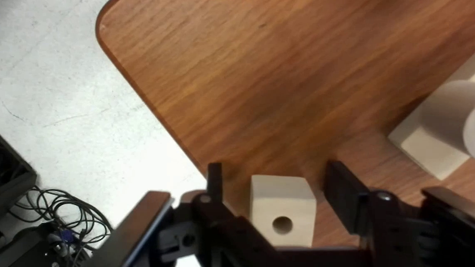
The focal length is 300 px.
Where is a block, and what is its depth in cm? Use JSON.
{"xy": [282, 198], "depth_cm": 14.8}
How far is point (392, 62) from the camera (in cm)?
15.3
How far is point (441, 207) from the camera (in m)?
0.12
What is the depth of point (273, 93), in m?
0.16
